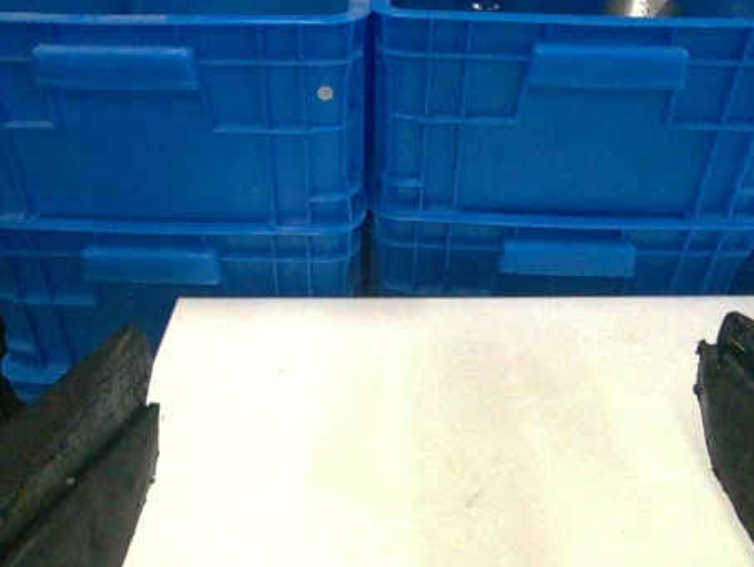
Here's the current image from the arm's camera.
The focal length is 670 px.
(1) Project the fingertip-to-blue box at pixel (153, 73) vector onto the approach axis: how long is it?
Solution: Around 12.7 inches forward.
(2) What lateral correction lines the TCP up with the blue box at pixel (153, 73)?
Solution: About 5.6 inches left.
